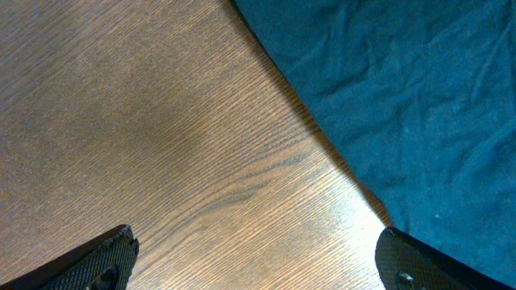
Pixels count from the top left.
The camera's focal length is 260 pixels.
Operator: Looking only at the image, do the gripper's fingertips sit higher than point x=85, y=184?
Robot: no
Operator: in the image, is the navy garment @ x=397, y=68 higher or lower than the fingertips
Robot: higher
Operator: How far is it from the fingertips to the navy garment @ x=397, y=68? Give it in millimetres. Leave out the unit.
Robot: 162
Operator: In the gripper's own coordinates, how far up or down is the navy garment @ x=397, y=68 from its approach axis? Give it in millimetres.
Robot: up: 44
